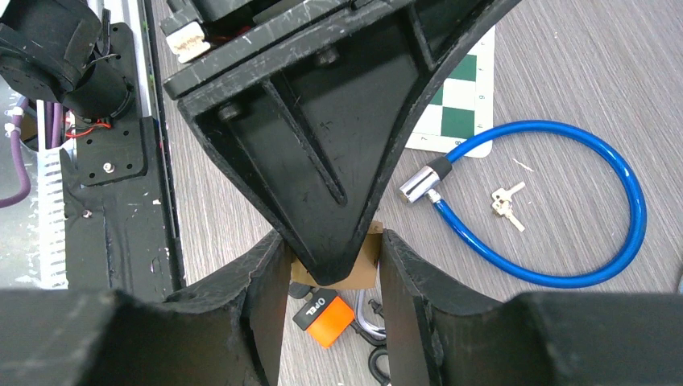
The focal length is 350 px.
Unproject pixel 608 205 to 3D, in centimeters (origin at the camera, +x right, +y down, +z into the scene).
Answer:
(28.2, 1.2, 36.7)

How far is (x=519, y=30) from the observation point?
1.391ft

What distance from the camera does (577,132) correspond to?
37.7 centimetres

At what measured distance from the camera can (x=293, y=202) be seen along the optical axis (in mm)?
104

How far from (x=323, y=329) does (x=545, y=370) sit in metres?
0.305

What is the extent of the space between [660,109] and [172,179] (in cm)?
55.6

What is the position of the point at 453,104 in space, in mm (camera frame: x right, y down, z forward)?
(126, -102, 397)

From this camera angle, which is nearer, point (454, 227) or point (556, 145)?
point (454, 227)

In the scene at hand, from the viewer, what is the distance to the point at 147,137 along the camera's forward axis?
385mm

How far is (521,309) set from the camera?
0.123ft

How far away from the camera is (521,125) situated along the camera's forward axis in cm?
37.8

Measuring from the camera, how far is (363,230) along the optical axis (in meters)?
0.112

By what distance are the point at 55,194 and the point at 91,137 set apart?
0.071 m

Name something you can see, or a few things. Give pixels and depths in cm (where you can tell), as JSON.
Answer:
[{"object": "blue cable lock", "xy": [564, 273]}, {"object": "small brass padlock", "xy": [372, 256], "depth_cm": 14.1}]

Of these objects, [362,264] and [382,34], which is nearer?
[382,34]

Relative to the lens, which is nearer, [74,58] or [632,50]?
[74,58]

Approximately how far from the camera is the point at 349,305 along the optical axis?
342mm

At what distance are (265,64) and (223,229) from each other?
31.1 cm
